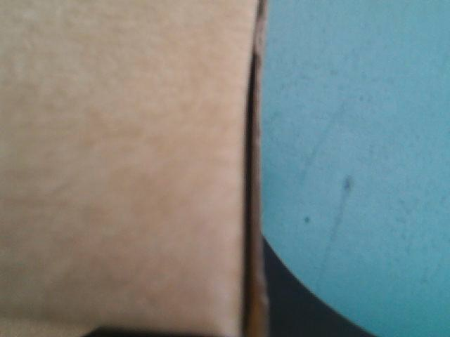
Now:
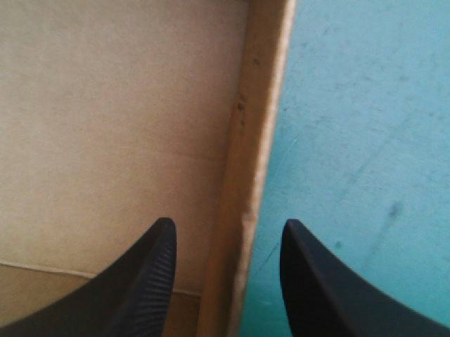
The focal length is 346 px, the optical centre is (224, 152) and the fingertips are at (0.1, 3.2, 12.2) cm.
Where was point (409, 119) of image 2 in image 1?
[344, 105]
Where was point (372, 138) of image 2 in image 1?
[317, 125]
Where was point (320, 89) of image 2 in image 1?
[269, 91]
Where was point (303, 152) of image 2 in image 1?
[265, 144]
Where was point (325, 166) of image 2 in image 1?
[285, 153]
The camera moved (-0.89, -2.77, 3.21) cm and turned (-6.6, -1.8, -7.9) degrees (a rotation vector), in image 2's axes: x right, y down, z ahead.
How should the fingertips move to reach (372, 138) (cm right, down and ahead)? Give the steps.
In image 1: (317, 125)
Lens distortion: small
Corrected for the turn = (317, 125) rotated by (6.6, 1.8, 7.9) degrees = (336, 98)
Disparity in y = 98 - 138 = -40 px
Pixels from centre = 98 - 152 = -54 px
Depth = (focal length * move down - pixels from centre * move ahead) / disparity = (346 * (-2.77) - (-54) * 3.21) / (-40) = (-958.42 - (-173.34)) / (-40) = -785.08 / (-40) = 19.6 cm
Right of the camera = (x - centre x) * depth / focal length = (372 - 224) * 19.6 / 346 = 8.4 cm
Down from the camera = (y - centre y) * depth / focal length = (138 - 152) * 19.6 / 346 = -0.8 cm
Offset = (right, down, depth) - fingertips = (8.4, -0.8, 19.6) - (0.1, 3.2, 12.2) = (8.3, -4.0, 7.4) cm
Would the fingertips close on that exact spot? no
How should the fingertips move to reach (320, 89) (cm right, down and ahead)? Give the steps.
In image 1: (269, 91)
Lens distortion: small
Corrected for the turn = (269, 91) rotated by (6.6, 1.8, 7.9) degrees = (292, 56)
Disparity in y = 56 - 89 = -33 px
Pixels from centre = 56 - 152 = -96 px
Depth = (focal length * move down - pixels from centre * move ahead) / disparity = (346 * (-2.77) - (-96) * 3.21) / (-33) = (-958.42 - (-308.16)) / (-33) = -650.26 / (-33) = 19.7 cm
Right of the camera = (x - centre x) * depth / focal length = (320 - 224) * 19.7 / 346 = 5.5 cm
Down from the camera = (y - centre y) * depth / focal length = (89 - 152) * 19.7 / 346 = -3.6 cm
Offset = (right, down, depth) - fingertips = (5.5, -3.6, 19.7) - (0.1, 3.2, 12.2) = (5.4, -6.8, 7.5) cm
Would the fingertips close on that exact spot? no
